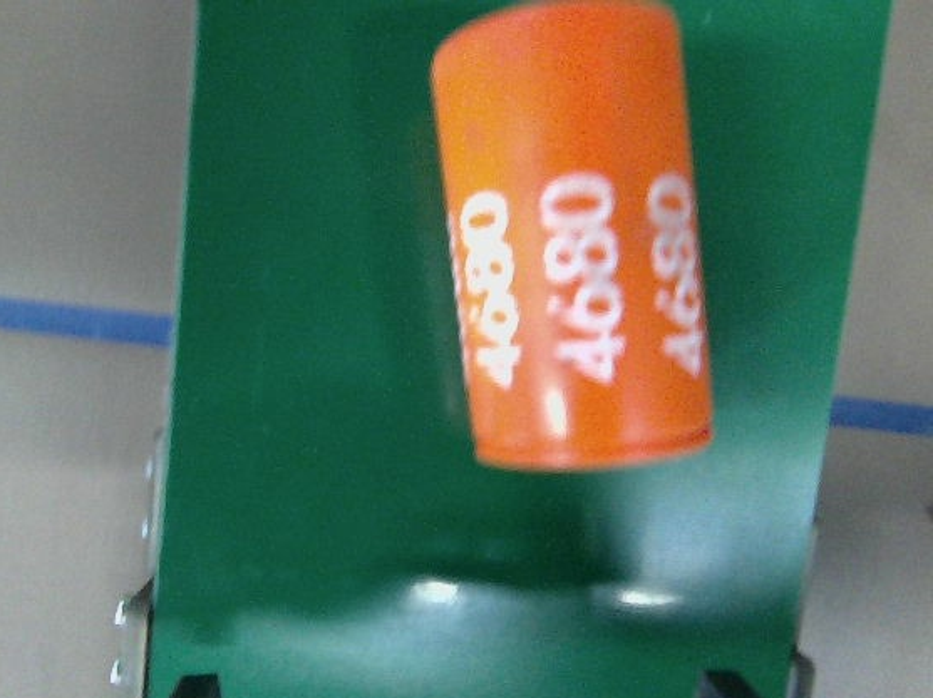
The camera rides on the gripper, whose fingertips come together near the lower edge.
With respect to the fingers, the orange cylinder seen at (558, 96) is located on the right.
